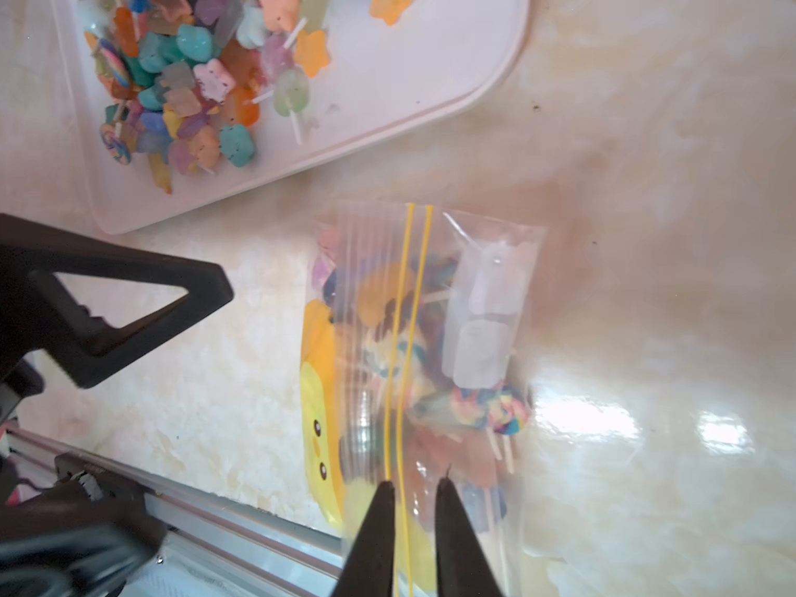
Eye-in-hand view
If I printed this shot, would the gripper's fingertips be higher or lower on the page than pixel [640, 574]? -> higher
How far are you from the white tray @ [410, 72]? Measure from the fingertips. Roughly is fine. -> 7 in
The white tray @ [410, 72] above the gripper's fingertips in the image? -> yes
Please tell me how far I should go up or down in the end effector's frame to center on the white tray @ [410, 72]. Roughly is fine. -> 4 in up
